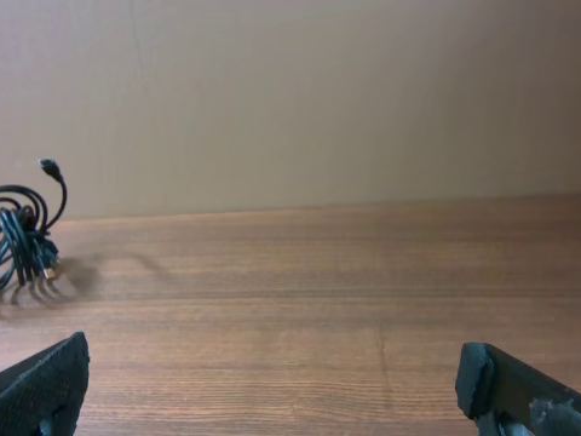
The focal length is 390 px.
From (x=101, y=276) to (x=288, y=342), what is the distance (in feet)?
0.884

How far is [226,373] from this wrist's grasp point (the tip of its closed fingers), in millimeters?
264

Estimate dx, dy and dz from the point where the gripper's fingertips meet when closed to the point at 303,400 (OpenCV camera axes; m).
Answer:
(0.013, 0.108, 0.211)

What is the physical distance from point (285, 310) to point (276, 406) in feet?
0.376

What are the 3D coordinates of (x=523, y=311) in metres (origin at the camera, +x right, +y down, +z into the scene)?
(0.224, 0.090, 0.381)

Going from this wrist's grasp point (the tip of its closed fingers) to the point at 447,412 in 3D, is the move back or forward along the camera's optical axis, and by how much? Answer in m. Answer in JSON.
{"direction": "forward", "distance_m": 0.194}

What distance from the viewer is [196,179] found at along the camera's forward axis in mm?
622

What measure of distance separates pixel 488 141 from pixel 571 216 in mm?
152

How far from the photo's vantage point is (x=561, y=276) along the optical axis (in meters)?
0.429

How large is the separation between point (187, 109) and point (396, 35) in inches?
12.13

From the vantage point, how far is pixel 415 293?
41.8cm

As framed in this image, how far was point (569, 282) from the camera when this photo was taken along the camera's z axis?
0.417 metres

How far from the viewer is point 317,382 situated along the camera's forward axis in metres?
0.321

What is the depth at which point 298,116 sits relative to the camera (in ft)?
1.881

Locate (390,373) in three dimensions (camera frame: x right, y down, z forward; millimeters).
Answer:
(82, 128, 325)

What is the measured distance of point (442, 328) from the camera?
36.8 cm

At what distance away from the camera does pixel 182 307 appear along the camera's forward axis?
0.419m

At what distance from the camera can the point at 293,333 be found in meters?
0.373

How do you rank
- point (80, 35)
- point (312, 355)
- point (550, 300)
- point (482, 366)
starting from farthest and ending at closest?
point (80, 35) → point (550, 300) → point (312, 355) → point (482, 366)

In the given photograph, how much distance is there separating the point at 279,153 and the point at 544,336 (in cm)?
40.2

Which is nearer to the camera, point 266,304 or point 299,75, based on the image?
point 266,304

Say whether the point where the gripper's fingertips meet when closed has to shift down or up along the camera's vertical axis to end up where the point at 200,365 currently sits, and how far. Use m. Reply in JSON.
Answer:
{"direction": "down", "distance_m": 0.095}

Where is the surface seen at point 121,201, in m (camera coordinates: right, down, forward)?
(-0.281, -0.027, 0.643)

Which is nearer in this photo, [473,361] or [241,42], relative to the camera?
[473,361]

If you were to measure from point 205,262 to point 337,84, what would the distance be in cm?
30.4

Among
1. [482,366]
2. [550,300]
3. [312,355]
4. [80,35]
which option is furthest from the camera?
[80,35]
